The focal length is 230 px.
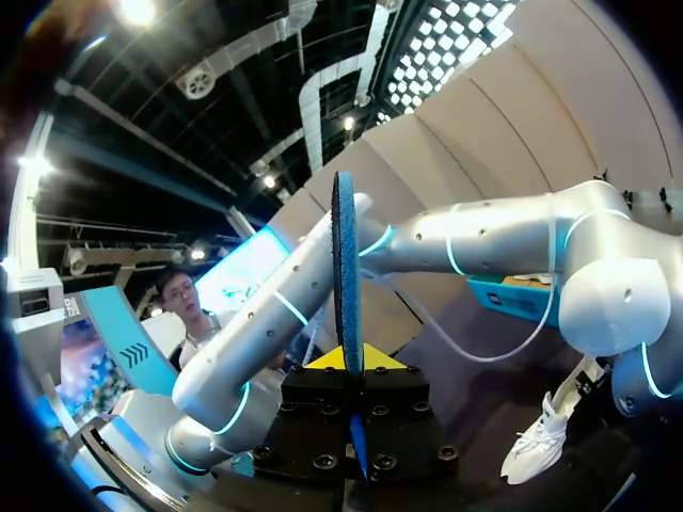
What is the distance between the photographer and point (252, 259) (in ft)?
5.56

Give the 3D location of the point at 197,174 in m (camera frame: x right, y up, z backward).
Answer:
(-3.680, 2.048, -3.971)

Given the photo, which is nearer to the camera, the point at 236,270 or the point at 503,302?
the point at 503,302

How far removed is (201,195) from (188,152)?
52.08 inches

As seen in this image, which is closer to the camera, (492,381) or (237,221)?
(492,381)

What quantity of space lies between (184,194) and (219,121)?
1741 mm

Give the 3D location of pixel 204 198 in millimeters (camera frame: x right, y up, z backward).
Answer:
(-3736, 1564, -4445)

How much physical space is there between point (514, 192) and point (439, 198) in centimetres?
102.0

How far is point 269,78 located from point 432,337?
4.89 m

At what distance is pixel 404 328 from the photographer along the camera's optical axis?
2.09 metres

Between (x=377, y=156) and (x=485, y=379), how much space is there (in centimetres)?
179.1

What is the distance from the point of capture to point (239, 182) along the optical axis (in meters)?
5.53

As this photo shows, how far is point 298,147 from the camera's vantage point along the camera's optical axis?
19.782 feet

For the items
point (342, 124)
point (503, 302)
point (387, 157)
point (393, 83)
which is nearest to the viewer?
point (503, 302)

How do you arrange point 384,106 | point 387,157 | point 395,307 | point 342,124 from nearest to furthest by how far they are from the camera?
point 387,157 → point 395,307 → point 384,106 → point 342,124

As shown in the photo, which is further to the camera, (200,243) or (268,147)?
(200,243)

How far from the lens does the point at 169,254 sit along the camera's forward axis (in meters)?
4.61

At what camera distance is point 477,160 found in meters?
1.94

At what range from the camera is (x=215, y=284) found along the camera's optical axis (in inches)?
59.16

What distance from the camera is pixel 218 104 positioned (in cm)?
277.5

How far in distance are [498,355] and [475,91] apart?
2482 millimetres

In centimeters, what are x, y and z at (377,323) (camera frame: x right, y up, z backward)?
(19.5, -57.9, -207.3)

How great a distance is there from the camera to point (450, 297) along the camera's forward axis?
2016 mm
